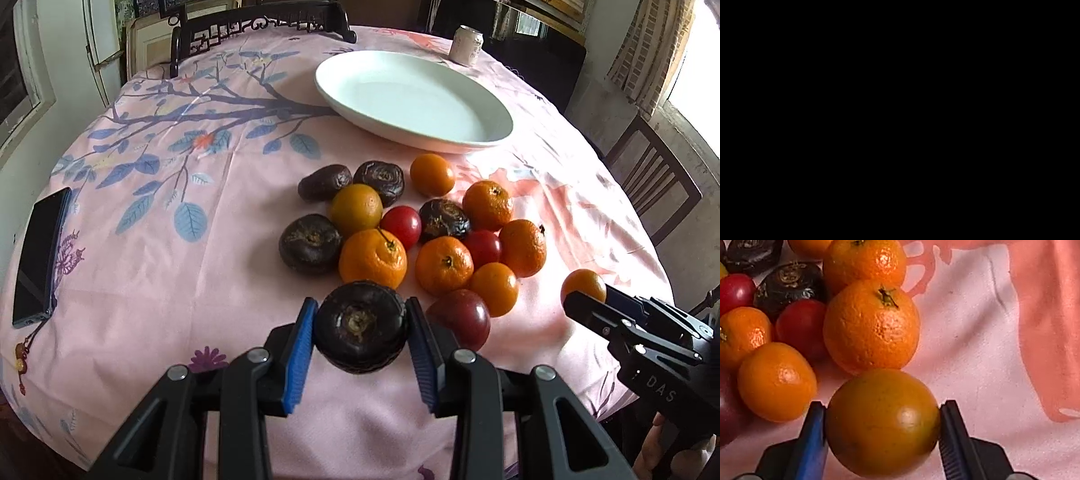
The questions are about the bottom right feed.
Q: So how far away from us is the smooth orange-brown fruit at <884, 423> in this picture? In centimeters, please.
A: 10.3 centimeters
Q: Give your best guess for how wide the smooth orange-brown fruit at <884, 423> is. In centimeters, please.
A: 3.3 centimeters
